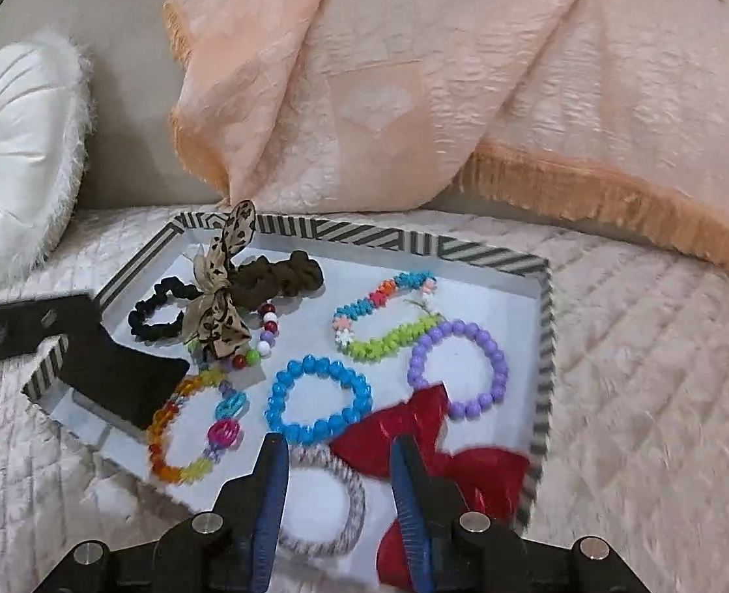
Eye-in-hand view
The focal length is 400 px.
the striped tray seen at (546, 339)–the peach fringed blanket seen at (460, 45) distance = 0.23 m
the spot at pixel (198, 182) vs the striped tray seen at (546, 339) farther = The spot at pixel (198, 182)
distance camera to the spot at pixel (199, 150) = 0.39 m
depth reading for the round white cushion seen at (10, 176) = 0.34 m
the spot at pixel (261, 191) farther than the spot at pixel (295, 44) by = 0.10 m
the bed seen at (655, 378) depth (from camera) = 0.22 m
